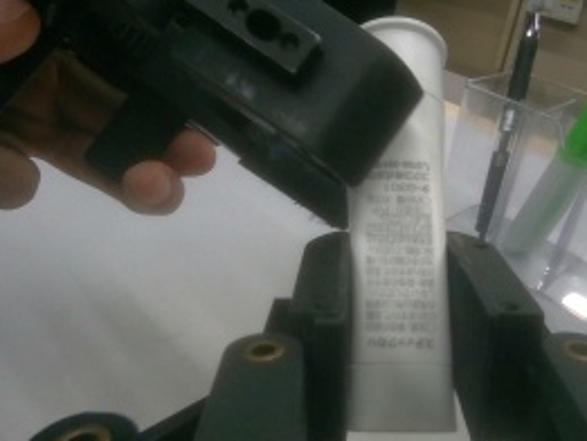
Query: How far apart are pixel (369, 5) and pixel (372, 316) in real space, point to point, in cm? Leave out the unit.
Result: 149.0
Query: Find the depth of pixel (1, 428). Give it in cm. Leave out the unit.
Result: 19.9
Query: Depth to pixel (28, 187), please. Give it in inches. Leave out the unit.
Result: 5.8
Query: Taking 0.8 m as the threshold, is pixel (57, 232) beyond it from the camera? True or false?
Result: False.
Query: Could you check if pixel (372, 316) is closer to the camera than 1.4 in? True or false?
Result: False.
